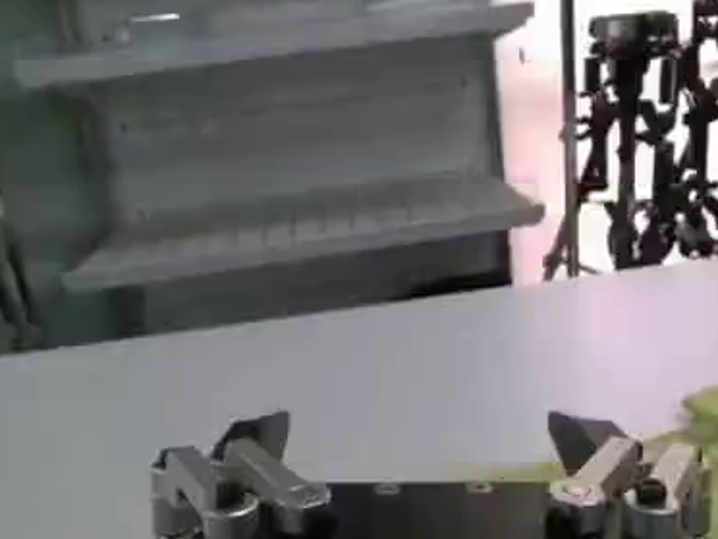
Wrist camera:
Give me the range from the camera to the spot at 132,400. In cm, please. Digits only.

54.7

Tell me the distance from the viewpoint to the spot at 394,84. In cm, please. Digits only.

144.8

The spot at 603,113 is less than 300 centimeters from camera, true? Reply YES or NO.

YES

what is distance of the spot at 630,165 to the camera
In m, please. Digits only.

1.282

